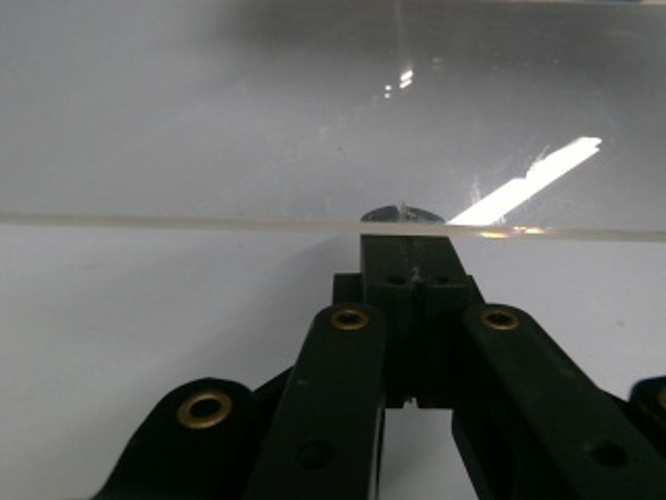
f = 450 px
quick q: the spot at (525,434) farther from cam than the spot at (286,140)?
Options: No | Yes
No
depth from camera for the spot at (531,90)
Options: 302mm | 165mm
165mm
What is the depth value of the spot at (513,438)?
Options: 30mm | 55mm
55mm
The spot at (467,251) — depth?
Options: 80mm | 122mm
122mm
